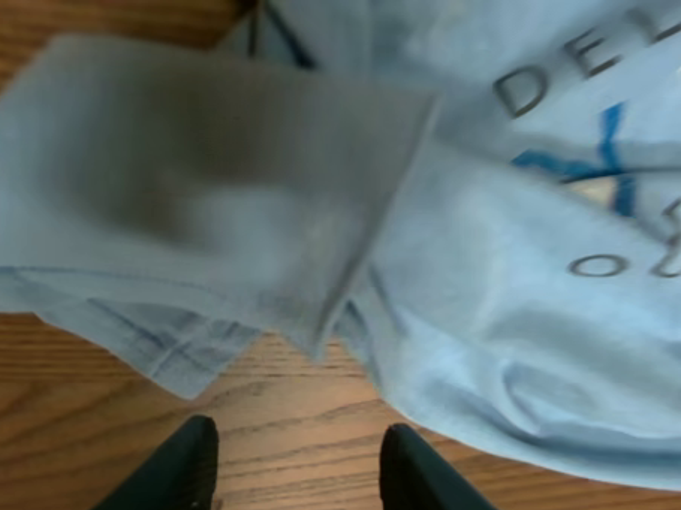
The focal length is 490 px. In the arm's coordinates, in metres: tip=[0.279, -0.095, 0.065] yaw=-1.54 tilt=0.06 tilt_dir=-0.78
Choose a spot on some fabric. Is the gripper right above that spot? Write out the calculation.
Fabric: pixel (556, 314)
Going straight down, the gripper lands at: (292, 332)
Offset right in the picture ≈ 0.084 m
Offset up in the picture ≈ -0.005 m, ignoring height (the point only appears above the landing spot because of the viewpoint)
Picture right, in the arm's axes = (cos(yaw), sin(yaw)) = (cos(-1.54), sin(-1.54)) = (0.031, -1.000)
Picture up, in the arm's axes = (-sin(yaw), cos(yaw)) = (1.000, 0.031)
Move = offset right × picture right + offset up × picture up = 0.084 × (0.031, -1.000) + (-0.005) × (1.000, 0.031) = (-0.002, -0.084) m
New position = tip + move = (0.279, -0.095) + (-0.002, -0.084) = (0.277, -0.179) m
Distance to move = √((-0.002)² + (-0.084)²) = 0.084 m
Lined up (within 0.02 m)? 0.084 ≥ 0.02, so no
